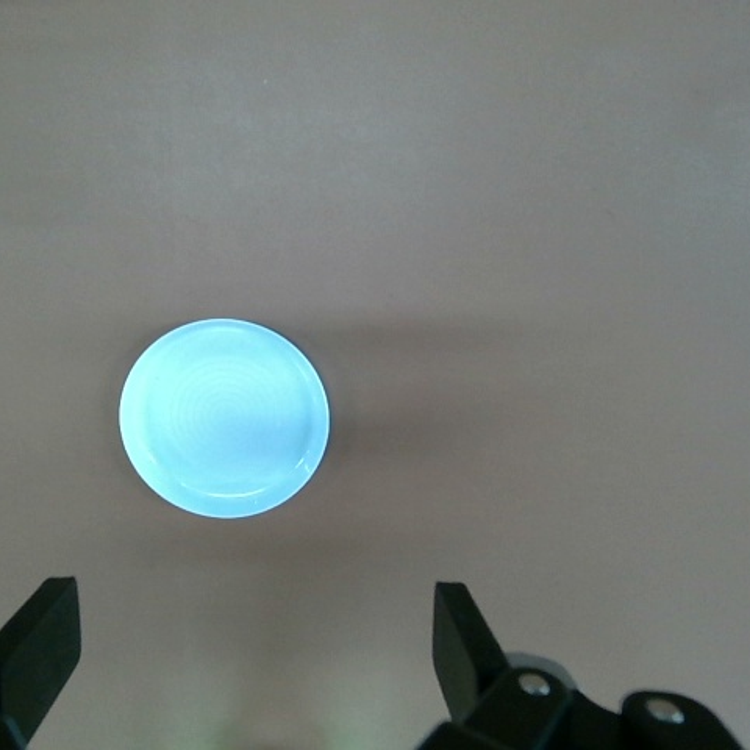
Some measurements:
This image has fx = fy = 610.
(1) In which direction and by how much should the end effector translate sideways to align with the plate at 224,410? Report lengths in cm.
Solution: 5.6 cm left to line up with the plate at 224,410.
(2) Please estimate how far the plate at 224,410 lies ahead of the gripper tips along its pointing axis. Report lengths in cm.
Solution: 38.4 cm or so.
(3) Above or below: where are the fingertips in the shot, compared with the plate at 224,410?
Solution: In the shot, the fingertips are below the plate at 224,410.
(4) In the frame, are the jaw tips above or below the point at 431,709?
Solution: In the frame, the jaw tips are above the point at 431,709.
